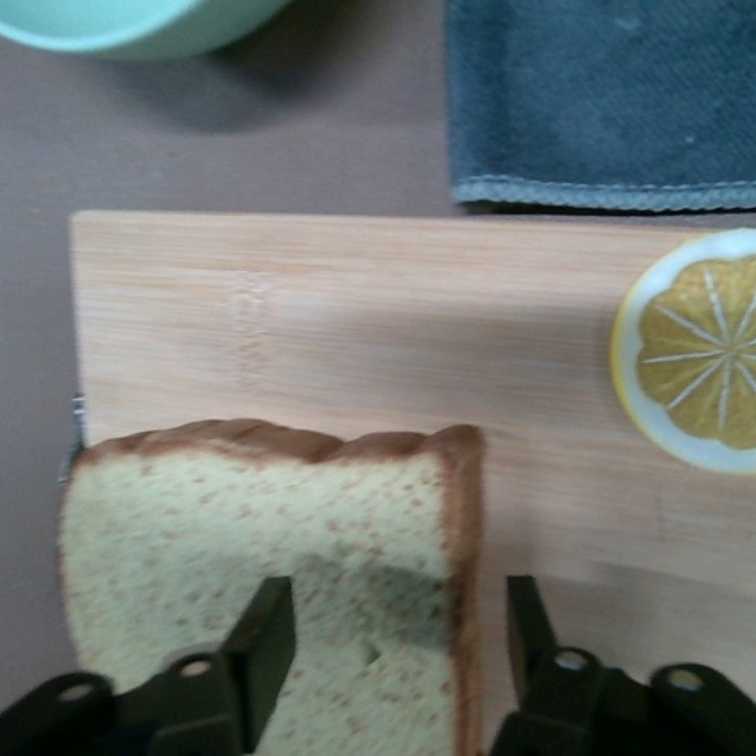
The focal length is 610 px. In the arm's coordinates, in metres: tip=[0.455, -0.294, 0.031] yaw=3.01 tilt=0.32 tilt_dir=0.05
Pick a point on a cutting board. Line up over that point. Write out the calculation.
Cutting board: at (347, 326)
Spot straight below the gripper: (399, 602)
Error right in the image ≈ -0.022 m
Error up in the image ≈ 0.072 m
Image right, in the arm's axes = (cos(yaw), sin(yaw)) = (cos(3.01), sin(3.01)) = (-0.991, 0.131)
Image up, in the arm's axes = (-sin(yaw), cos(yaw)) = (-0.131, -0.991)
Move = error right × image right + error up × image up = -0.022 × (-0.991, 0.131) + 0.072 × (-0.131, -0.991) = (0.012, -0.074) m
Goal = tip + move = (0.455, -0.294) + (0.012, -0.074) = (0.467, -0.368) m
Length of the move = √(0.012² + (-0.074)²) = 0.075 m
Lined up already (within 0.02 m)? 0.075 ≥ 0.02, so no
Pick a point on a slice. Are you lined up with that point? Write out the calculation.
Slice: at (189, 512)
Spot straight below the gripper: (399, 602)
Error right in the image ≈ -0.060 m
Error up in the image ≈ 0.020 m
Image right, in the arm's axes = (cos(yaw), sin(yaw)) = (cos(3.01), sin(3.01)) = (-0.991, 0.131)
Image up, in the arm's axes = (-sin(yaw), cos(yaw)) = (-0.131, -0.991)
Move = error right × image right + error up × image up = -0.060 × (-0.991, 0.131) + 0.020 × (-0.131, -0.991) = (0.057, -0.028) m
Goal = tip + move = (0.455, -0.294) + (0.057, -0.028) = (0.512, -0.322) m
Length of the move = √(0.057² + (-0.028)²) = 0.064 m
Lined up (within 0.02 m)? 0.064 ≥ 0.02, so no
